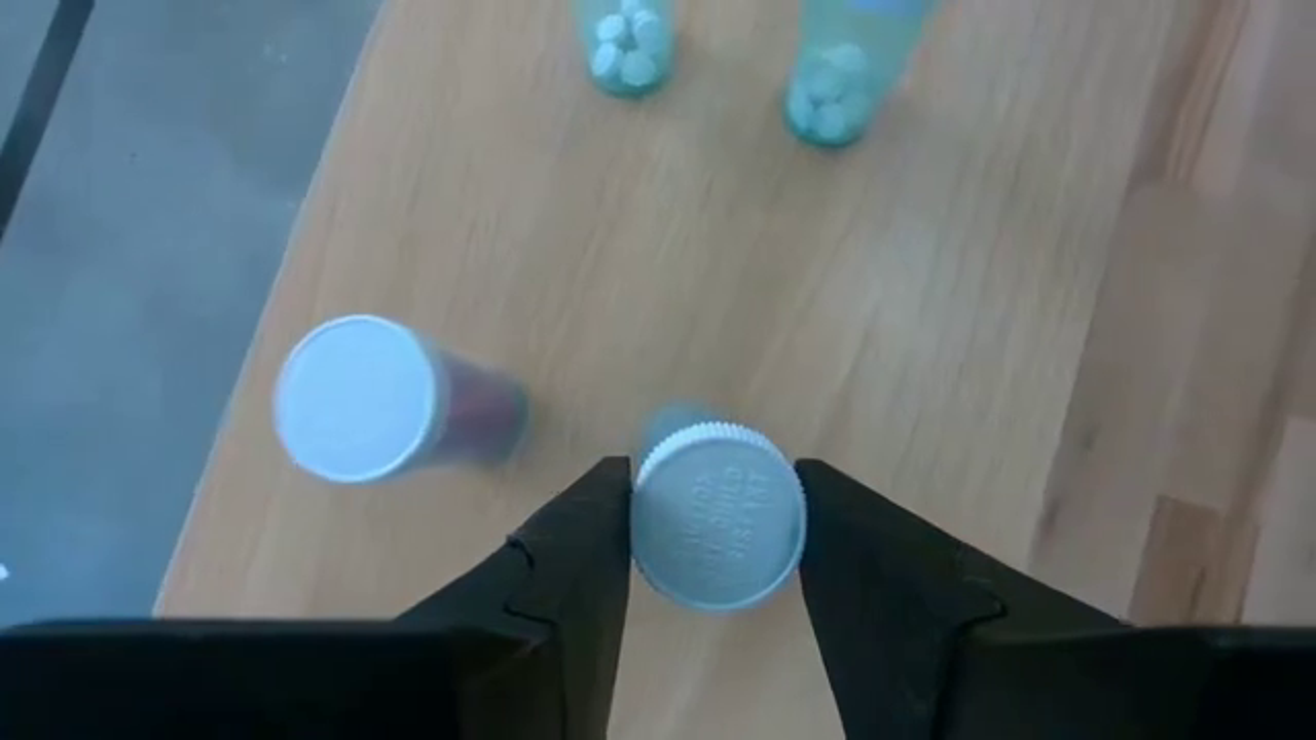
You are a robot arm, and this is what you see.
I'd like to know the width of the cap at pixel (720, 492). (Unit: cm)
2.4 centimeters.
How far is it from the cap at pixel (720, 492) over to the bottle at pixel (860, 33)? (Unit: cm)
9.6 centimeters.
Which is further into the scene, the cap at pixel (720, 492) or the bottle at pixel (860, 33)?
The bottle.
